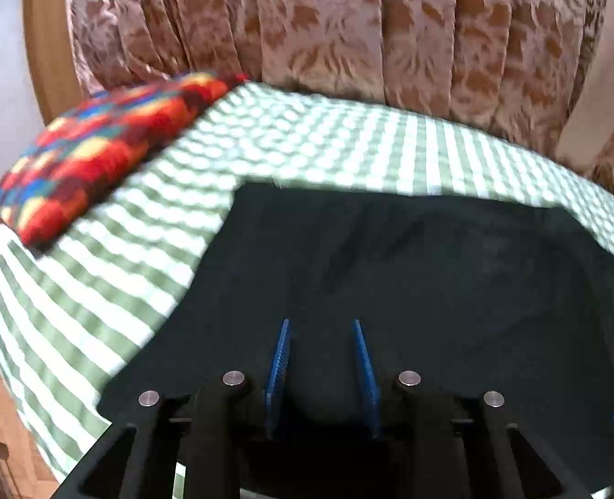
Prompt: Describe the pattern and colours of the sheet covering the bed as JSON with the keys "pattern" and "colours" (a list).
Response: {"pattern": "checked", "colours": ["green", "white"]}

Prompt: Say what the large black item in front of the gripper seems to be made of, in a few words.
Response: soft fabric

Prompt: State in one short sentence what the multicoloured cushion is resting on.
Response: The multicoloured cushion is resting on the green and white sheet.

Prompt: What's the range from the camera to point column 307, row 238?
Response: Somewhere near 19.1 centimeters.

Prompt: Please report the distance between the lens and the multicoloured patchwork cushion at column 103, row 152.
Response: It's about 24.3 centimeters away.

Prompt: What depth would a depth sensor at the camera report for point column 141, row 451?
Response: I'd estimate 4.3 centimeters.

Prompt: I need to know: is the pink-and-brown floral curtain at column 345, row 20 nearer the camera than point column 247, row 333 is?
Response: No

